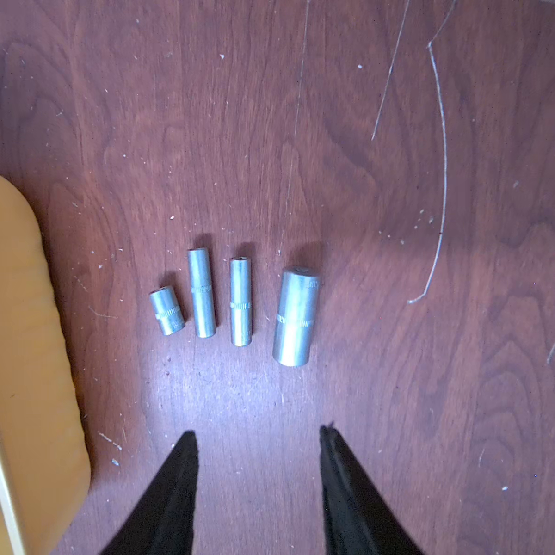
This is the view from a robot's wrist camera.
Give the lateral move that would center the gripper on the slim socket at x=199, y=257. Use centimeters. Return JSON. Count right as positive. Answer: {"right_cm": -3.6}
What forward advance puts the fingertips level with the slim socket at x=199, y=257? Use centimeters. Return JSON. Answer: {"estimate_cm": 8.9}
